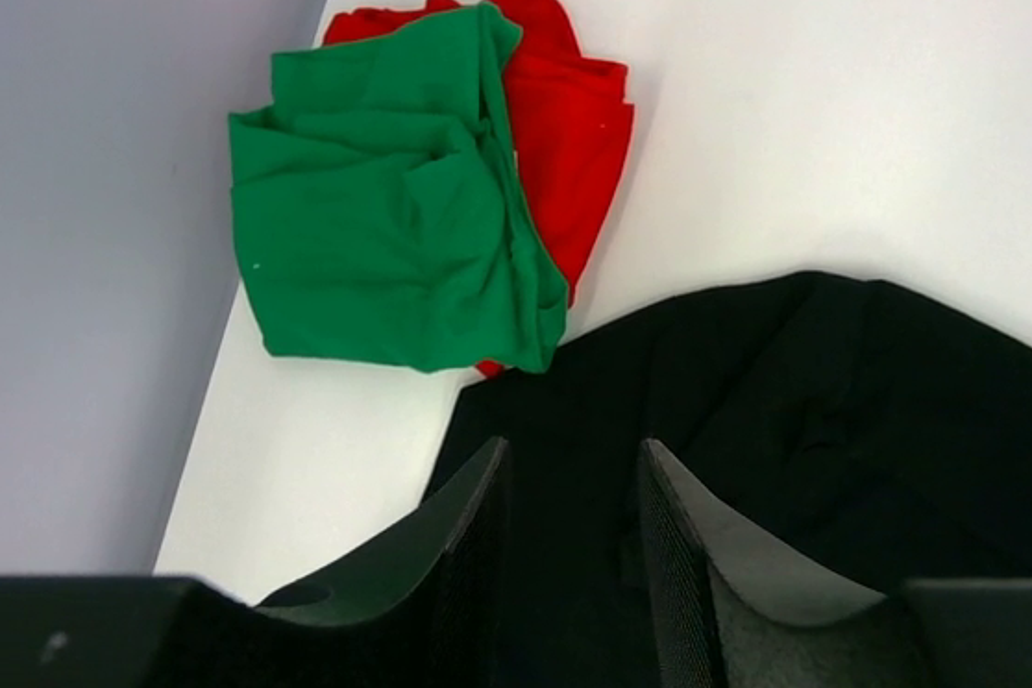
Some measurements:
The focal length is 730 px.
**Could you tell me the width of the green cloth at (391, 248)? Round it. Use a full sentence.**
The span of the green cloth at (391, 248) from edge to edge is 19cm.

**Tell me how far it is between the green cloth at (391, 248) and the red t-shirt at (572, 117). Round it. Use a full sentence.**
Going straight from the green cloth at (391, 248) to the red t-shirt at (572, 117) covers 14cm.

